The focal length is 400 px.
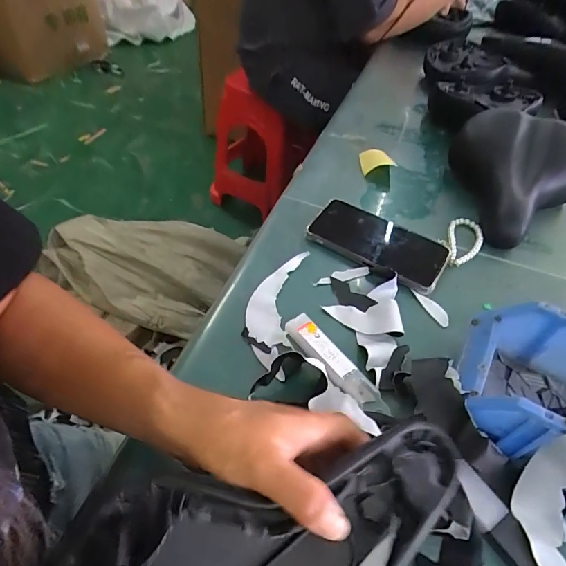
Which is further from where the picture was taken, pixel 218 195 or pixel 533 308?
pixel 218 195

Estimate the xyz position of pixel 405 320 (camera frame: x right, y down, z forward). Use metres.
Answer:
(0.138, 0.042, 0.449)

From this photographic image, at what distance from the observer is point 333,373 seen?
36.5cm

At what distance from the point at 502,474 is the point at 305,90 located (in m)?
1.159

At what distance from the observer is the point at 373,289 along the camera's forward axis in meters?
0.447

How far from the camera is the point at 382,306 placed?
1.415ft

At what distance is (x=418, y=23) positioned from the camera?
1.316 meters

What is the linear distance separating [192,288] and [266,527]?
745mm

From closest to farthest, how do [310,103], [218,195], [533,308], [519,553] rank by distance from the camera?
1. [519,553]
2. [533,308]
3. [310,103]
4. [218,195]

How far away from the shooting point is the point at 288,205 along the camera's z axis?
575 millimetres

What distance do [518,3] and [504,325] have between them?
1.869m

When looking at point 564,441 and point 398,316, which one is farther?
point 398,316

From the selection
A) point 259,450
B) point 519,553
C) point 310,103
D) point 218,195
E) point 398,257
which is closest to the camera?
point 259,450

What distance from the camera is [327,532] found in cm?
20.8

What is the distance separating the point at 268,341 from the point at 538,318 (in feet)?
0.820

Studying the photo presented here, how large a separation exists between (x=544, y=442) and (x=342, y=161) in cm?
50.4

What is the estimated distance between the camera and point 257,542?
0.212 m

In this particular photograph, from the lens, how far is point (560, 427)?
0.283 meters

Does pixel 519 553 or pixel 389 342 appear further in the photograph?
pixel 389 342

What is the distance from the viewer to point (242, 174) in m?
1.814

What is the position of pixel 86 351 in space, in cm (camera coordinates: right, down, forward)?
(-13.4, 4.6, 27.2)

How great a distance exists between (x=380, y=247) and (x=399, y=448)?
28.8 centimetres

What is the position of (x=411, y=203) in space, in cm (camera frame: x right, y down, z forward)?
(18.9, -11.8, 58.9)
